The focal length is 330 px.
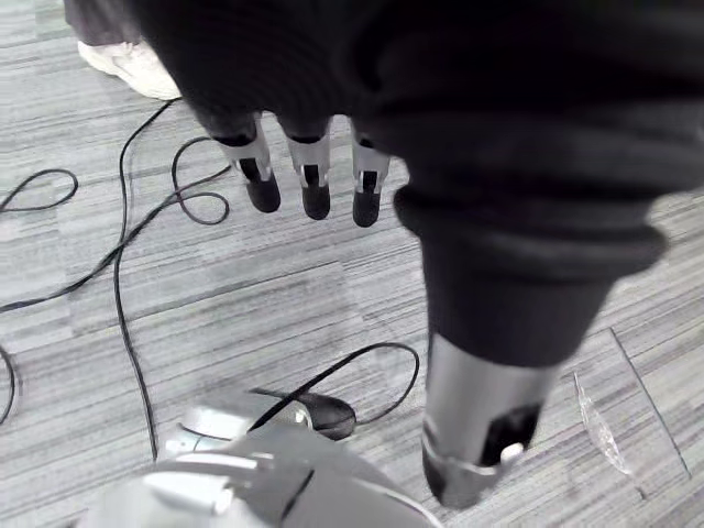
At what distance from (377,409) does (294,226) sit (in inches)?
14.53

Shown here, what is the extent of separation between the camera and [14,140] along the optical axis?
2.072 ft

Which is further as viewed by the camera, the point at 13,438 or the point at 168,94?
the point at 168,94

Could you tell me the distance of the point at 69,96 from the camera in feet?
2.215

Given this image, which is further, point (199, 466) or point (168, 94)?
point (168, 94)

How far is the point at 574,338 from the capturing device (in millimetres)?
60

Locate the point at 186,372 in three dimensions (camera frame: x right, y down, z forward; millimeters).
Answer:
(-279, 156, 534)

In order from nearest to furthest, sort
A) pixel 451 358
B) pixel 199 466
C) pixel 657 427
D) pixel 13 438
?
pixel 451 358
pixel 199 466
pixel 13 438
pixel 657 427

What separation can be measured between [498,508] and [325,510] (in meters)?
0.529

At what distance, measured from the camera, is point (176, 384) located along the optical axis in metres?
0.526

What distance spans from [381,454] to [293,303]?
29.1cm

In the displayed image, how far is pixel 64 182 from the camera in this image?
618mm

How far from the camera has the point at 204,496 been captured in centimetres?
14.9

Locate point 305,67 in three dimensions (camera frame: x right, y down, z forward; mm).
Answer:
(-9, -34, 54)

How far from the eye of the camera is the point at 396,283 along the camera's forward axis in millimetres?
630

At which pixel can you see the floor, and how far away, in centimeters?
[219, 296], 58.0 centimeters

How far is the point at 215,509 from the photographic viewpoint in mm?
144

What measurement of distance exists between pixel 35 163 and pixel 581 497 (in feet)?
3.783
